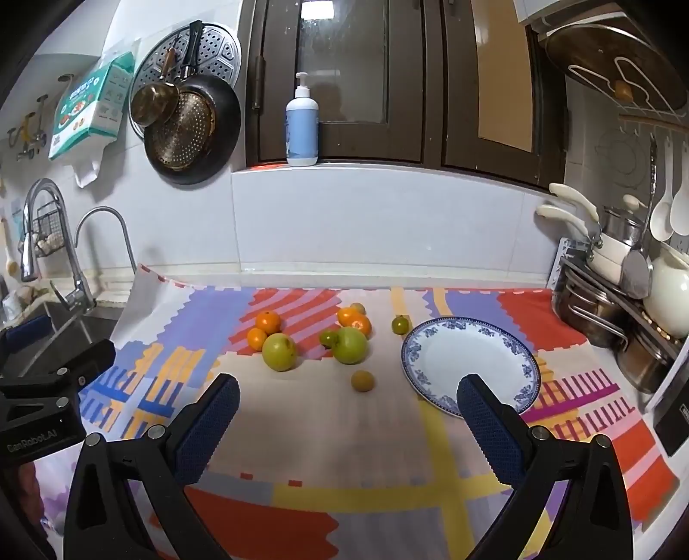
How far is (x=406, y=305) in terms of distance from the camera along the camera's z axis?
19.54 inches

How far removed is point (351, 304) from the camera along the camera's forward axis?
45.8cm

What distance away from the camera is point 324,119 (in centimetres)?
44.5

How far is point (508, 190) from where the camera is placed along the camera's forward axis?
1.419 feet

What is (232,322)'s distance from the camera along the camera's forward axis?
43.7 centimetres

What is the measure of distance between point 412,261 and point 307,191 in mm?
243

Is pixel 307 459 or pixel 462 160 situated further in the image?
pixel 462 160

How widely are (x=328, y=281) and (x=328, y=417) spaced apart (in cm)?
29.3

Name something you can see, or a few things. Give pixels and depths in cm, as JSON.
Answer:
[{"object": "patterned mat", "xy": [327, 431], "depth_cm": 26.3}, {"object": "blue-rimmed plate", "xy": [470, 358], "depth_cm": 36.3}]

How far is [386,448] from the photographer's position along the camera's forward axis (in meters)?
0.244

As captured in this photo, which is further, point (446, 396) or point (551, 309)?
point (551, 309)

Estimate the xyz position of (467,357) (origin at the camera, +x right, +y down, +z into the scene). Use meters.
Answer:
(0.179, 0.091, 0.363)

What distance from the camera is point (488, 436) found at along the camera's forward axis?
74 mm

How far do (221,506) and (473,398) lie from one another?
0.243 meters

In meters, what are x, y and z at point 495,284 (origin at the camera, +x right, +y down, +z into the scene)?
(0.322, -0.026, 0.521)

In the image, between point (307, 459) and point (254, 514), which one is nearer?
point (254, 514)

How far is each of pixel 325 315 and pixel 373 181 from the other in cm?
25.2

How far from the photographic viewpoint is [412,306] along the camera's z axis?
0.495m
